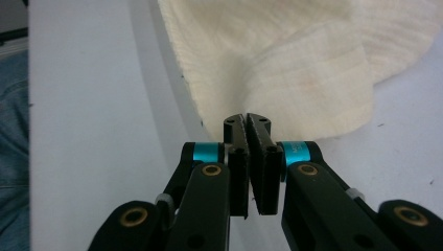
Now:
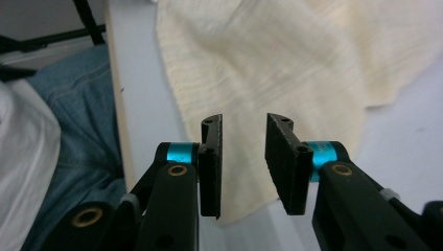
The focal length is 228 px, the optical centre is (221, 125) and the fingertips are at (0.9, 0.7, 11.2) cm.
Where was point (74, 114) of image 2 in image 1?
[5, 127]
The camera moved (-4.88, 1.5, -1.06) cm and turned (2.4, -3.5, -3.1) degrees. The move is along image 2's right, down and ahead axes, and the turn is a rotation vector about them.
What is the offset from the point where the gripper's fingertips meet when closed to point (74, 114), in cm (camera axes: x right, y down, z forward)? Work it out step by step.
In image 1: (5, 127)
Lens distortion: small
Without the rotation = (5, 127) rotated by (-2.4, 3.5, 3.1) degrees = (30, 125)
Disparity in x = 30 - 74 = -44 px
Pixels from centre = 30 - 221 = -191 px
Depth = (focal length * move right - pixels from centre * move ahead) / disparity = (228 * (-4.88) - (-191) * (-1.06)) / (-44) = (-1112.64 - 202.46) / (-44) = -1315.1 / (-44) = 29.9 cm
Right of the camera = (x - centre x) * depth / focal length = (74 - 221) * 29.9 / 228 = -19.3 cm
Down from the camera = (y - centre y) * depth / focal length = (114 - 125) * 29.9 / 228 = -1.4 cm
Offset = (right, down, depth) - fingertips = (-19.3, -1.4, 29.9) - (0.9, 0.7, 11.2) = (-20.2, -2.1, 18.7) cm
Between the fingers? no
